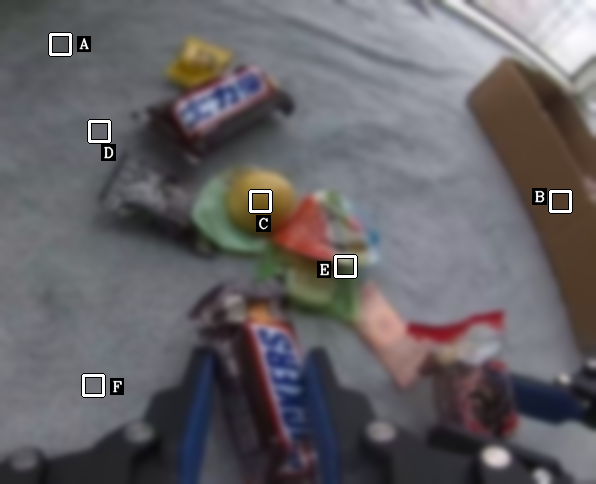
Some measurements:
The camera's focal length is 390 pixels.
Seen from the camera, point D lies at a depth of 15.5 cm.
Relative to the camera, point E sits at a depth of 17.5 cm.
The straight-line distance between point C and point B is 24.9 cm.
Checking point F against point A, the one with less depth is point F.
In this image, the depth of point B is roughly 25.6 cm.
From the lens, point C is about 15.7 cm away.
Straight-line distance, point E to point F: 11.7 cm.
